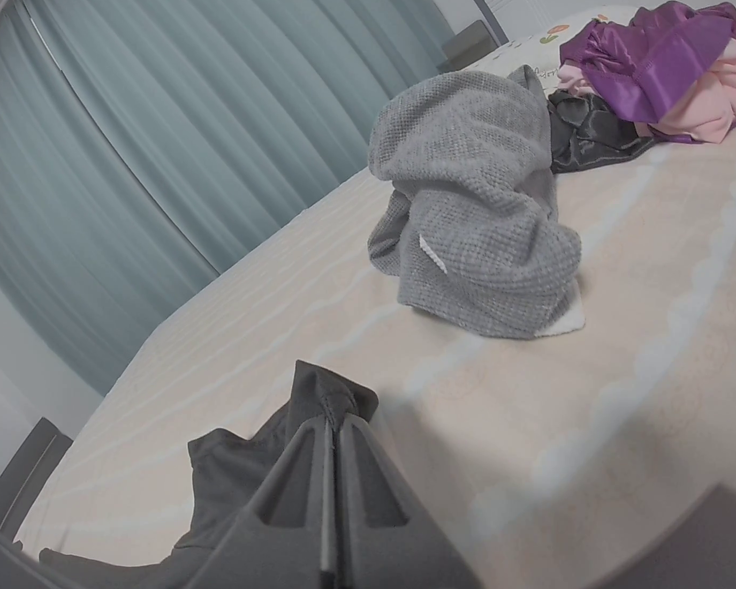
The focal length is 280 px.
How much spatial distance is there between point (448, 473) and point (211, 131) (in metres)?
1.433

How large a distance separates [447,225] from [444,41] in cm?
157.7

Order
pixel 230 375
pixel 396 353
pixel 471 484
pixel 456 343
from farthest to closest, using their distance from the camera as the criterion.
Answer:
1. pixel 230 375
2. pixel 396 353
3. pixel 456 343
4. pixel 471 484

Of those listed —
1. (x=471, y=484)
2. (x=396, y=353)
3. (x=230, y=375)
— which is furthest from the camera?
(x=230, y=375)

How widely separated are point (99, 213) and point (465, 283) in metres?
1.778

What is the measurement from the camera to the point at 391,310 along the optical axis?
211mm

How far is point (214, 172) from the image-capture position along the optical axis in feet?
3.619

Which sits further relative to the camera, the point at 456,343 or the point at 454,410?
the point at 456,343

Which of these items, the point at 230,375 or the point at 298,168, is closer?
the point at 230,375

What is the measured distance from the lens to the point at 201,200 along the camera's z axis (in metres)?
1.145

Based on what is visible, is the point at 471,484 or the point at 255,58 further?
the point at 255,58

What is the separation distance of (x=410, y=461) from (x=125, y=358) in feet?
7.183

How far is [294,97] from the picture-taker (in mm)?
1031

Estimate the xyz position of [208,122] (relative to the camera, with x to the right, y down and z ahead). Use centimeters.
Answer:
(-71.1, -78.9, 99.2)

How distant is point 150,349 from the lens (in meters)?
0.744

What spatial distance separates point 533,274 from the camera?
4.25 inches

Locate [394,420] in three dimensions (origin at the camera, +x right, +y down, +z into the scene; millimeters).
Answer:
(15, 65, 138)

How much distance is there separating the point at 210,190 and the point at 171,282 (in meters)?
0.578

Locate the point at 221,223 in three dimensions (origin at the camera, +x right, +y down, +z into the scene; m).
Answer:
(-0.717, -0.351, 1.218)

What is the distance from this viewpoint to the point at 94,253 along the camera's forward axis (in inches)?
43.64

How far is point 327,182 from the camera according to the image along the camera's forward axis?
123.7 cm

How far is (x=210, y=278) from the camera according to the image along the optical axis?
133.2 centimetres

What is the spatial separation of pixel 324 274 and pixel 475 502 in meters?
0.291
